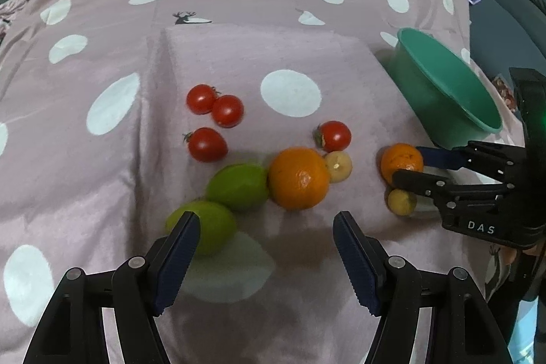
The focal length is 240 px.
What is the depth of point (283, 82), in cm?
25.7
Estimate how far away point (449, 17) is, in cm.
44.7
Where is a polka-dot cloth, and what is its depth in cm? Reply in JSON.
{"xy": [77, 162], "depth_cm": 15.4}
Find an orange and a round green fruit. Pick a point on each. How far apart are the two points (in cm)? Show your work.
Orange: pixel (299, 177), depth ≈ 15.3 cm
Round green fruit: pixel (239, 187), depth ≈ 15.3 cm
Offset in the image plane ≈ 4.0 cm
Depth offset = 15.3 - 15.3 = 0.0 cm
Distance = √(offset in the image plane² + depth offset²) = √(4.0² + 0.0²) = 4.0 cm
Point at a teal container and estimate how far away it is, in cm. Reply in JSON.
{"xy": [448, 98], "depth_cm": 19.2}
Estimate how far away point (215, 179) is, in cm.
15.8
